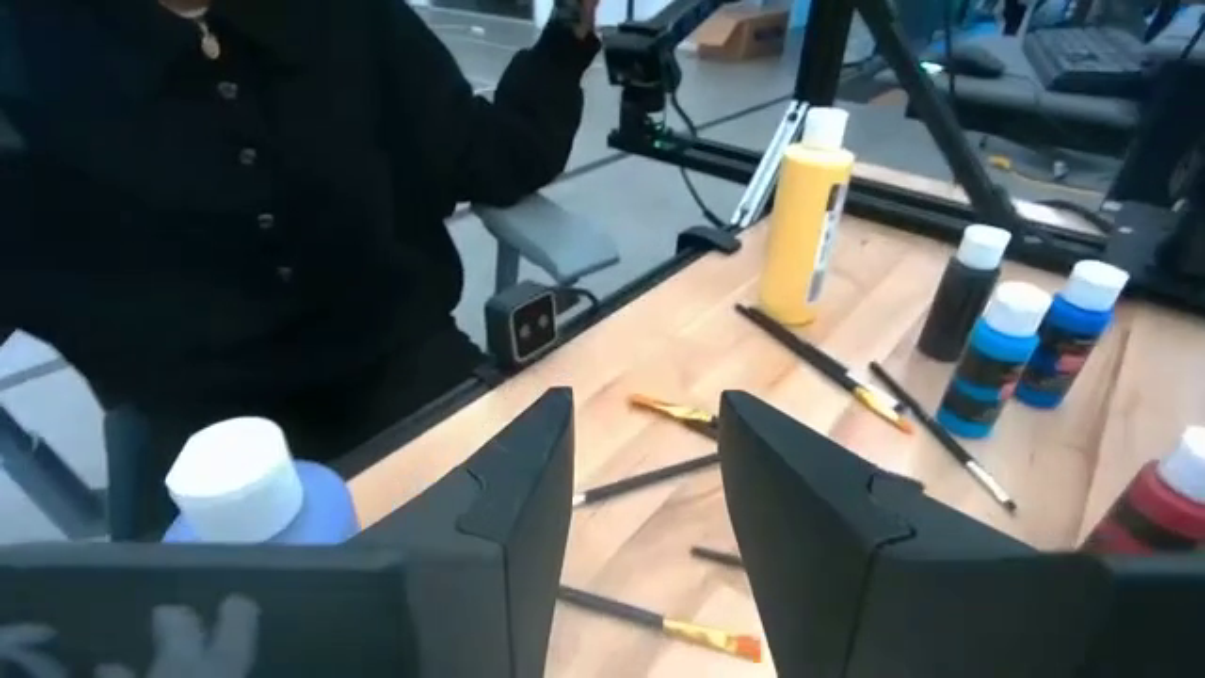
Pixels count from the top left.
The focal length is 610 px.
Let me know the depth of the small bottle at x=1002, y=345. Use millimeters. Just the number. 352
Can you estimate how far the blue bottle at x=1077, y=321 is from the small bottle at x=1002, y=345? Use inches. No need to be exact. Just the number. 3
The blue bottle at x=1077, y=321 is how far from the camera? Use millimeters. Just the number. 376
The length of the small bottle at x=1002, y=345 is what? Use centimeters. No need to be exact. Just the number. 10
